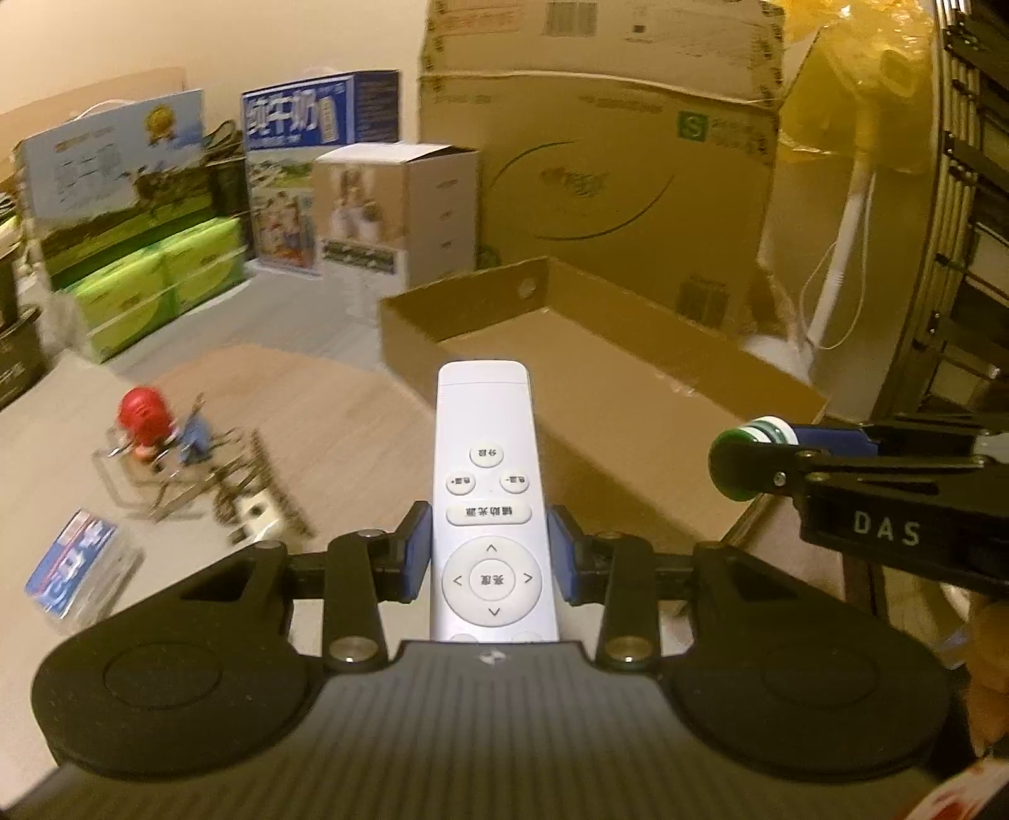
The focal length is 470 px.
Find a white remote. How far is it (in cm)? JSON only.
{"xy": [492, 588], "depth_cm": 12.5}
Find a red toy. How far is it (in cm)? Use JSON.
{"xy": [145, 417], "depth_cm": 29.0}
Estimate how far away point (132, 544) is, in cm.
23.1
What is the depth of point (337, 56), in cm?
105.7
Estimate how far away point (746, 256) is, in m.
0.415
